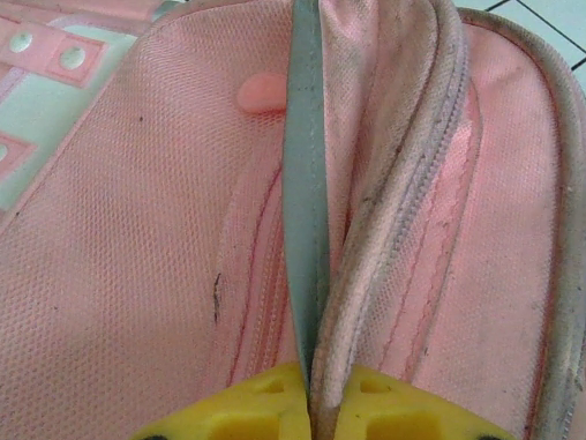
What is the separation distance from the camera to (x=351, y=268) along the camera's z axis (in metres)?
0.083

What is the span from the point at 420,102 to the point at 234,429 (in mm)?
74

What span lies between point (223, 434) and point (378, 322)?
0.044 m

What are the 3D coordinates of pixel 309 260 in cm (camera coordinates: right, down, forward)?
(0.3, 0.8, 9.0)

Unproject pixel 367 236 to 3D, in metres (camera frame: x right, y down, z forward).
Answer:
(0.014, 0.003, 0.086)

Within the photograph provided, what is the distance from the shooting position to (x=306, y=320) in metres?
0.085

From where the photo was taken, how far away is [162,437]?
6.3cm

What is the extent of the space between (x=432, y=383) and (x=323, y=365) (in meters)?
0.035

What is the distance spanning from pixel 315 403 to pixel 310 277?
0.93 inches

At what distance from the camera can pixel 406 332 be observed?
0.335 feet

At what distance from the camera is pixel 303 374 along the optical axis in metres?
0.082

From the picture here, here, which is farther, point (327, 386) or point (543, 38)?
point (543, 38)

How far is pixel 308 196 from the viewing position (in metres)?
0.095

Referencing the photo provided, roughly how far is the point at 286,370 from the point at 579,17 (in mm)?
546

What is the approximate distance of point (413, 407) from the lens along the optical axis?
71mm

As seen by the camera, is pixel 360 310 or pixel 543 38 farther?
pixel 543 38

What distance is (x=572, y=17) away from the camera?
0.469m

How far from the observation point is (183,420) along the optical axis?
6.7 centimetres

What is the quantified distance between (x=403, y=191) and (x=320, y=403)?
43 millimetres

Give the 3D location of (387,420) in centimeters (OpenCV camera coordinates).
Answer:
(1.5, 3.1, 7.0)
